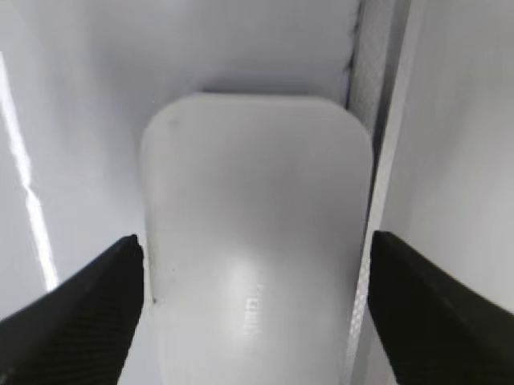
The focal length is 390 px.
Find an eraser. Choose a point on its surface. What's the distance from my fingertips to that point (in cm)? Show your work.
Where the fingertips would meet: pixel (255, 260), depth ≈ 12.1 cm
Eraser: pixel (257, 185), depth ≈ 11.2 cm
Ahead = object depth - fingertip depth = 11.2 - 12.1 = -0.9 cm
Right of the fingertips ≈ 0.1 cm
Down from the fingertips ≈ -2.3 cm
Distance = √(ahead² + right² + down²) = √((-0.9)² + 0.1² + (-2.3)²) = 2.5 cm
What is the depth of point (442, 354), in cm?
7.8
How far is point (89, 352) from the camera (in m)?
0.086
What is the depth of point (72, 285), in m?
0.089
